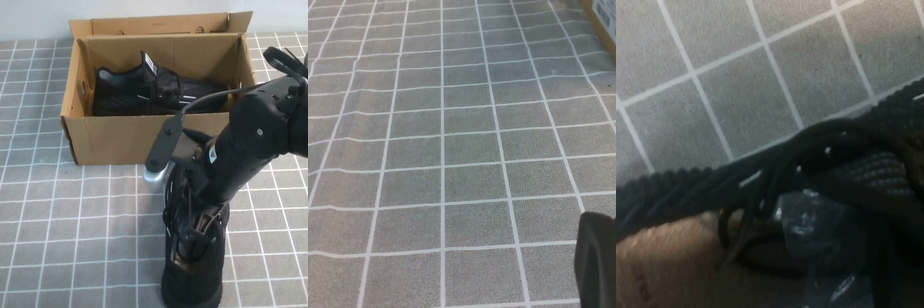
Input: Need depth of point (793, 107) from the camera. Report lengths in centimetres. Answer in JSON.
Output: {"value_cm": 19.5}
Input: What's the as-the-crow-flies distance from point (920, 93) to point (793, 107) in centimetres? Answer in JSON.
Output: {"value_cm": 6.3}
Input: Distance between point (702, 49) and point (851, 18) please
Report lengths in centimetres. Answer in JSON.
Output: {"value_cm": 7.5}
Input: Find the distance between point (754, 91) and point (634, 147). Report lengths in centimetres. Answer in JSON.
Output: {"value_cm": 6.5}
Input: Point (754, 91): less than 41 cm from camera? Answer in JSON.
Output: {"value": true}
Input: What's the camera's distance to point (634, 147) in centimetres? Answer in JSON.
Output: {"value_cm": 18.8}
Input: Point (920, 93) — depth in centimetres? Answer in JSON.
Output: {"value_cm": 19.7}
